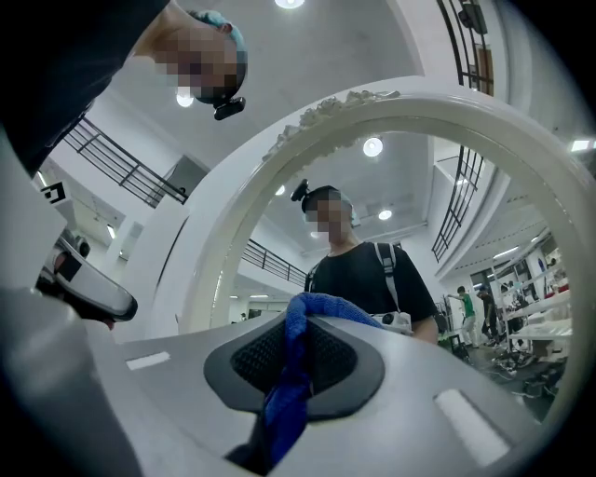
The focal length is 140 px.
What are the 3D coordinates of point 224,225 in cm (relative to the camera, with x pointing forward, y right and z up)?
(24.3, -13.4, 2.7)

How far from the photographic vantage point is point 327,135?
258 millimetres

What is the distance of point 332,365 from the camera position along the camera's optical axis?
66 millimetres

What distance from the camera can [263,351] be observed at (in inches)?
2.65

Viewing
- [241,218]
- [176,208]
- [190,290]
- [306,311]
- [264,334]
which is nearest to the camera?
[264,334]

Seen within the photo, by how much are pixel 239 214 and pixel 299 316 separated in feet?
0.76

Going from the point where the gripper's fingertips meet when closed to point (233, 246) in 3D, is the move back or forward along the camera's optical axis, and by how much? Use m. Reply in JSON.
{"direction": "forward", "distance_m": 0.144}

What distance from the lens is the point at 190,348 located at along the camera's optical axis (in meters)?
0.04

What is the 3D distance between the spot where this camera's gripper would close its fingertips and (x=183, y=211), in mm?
1317

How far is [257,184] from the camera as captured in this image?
275 millimetres

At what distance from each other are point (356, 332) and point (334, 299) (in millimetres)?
34

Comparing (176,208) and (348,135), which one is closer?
(348,135)

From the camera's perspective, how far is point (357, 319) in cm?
9.5

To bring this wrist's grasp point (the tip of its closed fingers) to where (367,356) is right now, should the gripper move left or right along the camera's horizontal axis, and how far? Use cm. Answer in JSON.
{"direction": "right", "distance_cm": 3.7}

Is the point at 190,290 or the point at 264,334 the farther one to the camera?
the point at 190,290

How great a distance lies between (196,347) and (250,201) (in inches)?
10.48

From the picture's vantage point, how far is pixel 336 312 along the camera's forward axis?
0.320 ft

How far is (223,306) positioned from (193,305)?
0.166 feet

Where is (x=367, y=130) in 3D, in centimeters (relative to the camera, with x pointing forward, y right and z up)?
(22.7, 14.3, 22.4)

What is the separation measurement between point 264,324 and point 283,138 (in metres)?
0.34

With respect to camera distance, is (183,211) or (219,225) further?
(183,211)

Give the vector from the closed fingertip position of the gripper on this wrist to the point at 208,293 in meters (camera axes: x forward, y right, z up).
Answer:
(0.093, -0.138, -0.032)

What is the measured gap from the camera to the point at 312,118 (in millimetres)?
247

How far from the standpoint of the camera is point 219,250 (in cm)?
23.1

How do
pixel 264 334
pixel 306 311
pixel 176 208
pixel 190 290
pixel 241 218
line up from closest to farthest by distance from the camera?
pixel 264 334 < pixel 306 311 < pixel 190 290 < pixel 241 218 < pixel 176 208

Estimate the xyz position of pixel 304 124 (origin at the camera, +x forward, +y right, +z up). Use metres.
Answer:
(0.256, 0.017, 0.254)

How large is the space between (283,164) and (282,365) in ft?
1.07
